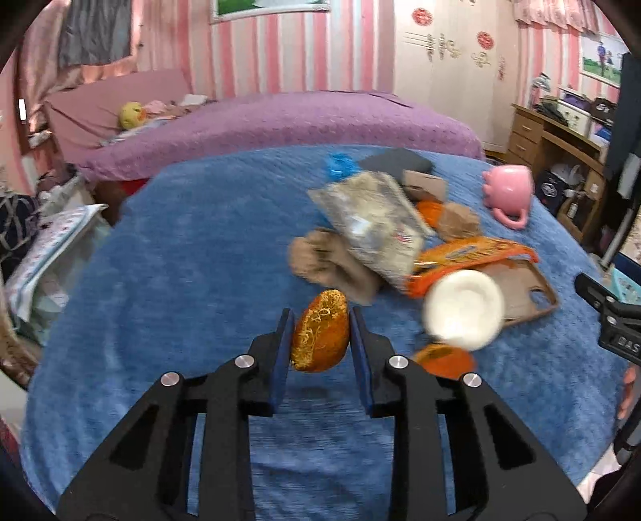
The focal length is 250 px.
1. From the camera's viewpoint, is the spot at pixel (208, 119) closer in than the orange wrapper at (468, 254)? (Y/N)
N
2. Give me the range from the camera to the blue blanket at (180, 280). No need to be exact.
Approximately 20 cm.
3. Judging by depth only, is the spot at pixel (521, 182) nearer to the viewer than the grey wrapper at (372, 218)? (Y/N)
N
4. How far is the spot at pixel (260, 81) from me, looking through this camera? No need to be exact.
Maybe 223 cm.
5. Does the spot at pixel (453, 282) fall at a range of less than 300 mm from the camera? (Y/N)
Y
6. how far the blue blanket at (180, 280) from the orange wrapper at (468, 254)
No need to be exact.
Approximately 25 cm.
